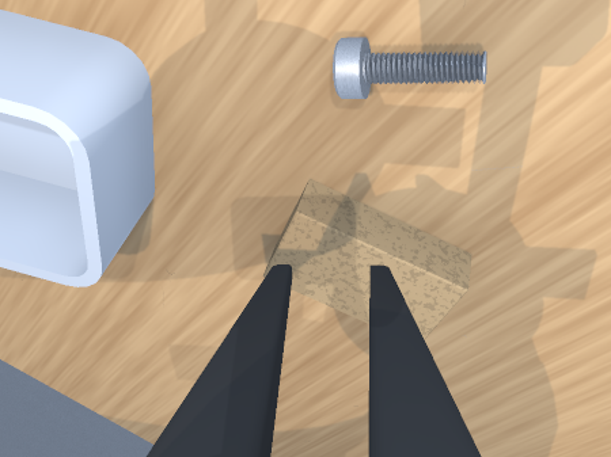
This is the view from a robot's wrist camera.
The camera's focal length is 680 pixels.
How far into the scene is the bin at (15, 163), counting from the camera in centimetres? No need to be exact. Answer: 35
How far into the scene is the spot at pixel (515, 288), counting from the camera in centimetres? No need to be exact. Answer: 32
How far into the scene is the bolt at (398, 68), counting from the camera in centimetres? No need to be exact. Answer: 25
